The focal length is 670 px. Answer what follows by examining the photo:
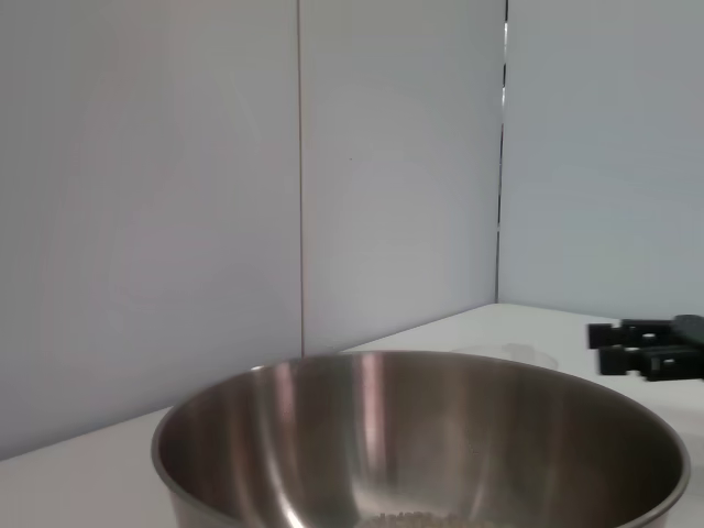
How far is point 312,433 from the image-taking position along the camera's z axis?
359 millimetres

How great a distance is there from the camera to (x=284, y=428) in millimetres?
348

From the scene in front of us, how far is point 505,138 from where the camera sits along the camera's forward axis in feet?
3.034

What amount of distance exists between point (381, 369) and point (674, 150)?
0.579m

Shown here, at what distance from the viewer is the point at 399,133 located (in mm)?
759

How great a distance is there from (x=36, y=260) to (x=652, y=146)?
0.679 metres

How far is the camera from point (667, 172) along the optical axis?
2.602 ft

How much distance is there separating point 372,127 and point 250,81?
0.171 m

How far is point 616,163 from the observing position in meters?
0.830

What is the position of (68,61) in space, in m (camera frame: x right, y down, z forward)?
(-0.193, -0.144, 0.474)

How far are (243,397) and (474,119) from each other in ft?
2.083

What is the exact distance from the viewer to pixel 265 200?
0.623 metres

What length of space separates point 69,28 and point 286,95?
0.683 feet

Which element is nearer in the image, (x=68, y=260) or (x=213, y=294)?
(x=68, y=260)

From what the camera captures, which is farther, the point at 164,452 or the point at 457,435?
the point at 457,435

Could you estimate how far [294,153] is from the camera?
2.113 ft

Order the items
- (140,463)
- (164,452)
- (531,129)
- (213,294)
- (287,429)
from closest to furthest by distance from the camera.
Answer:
(164,452), (287,429), (140,463), (213,294), (531,129)

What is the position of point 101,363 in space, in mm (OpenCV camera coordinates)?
(-187, 75, 520)

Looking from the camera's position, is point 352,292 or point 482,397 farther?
point 352,292

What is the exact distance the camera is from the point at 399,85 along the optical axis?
2.461 feet

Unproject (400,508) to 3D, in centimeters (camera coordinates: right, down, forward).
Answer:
(3.0, 13.0, 36.2)

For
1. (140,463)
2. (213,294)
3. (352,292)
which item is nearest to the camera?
(140,463)

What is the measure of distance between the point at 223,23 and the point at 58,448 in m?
0.361
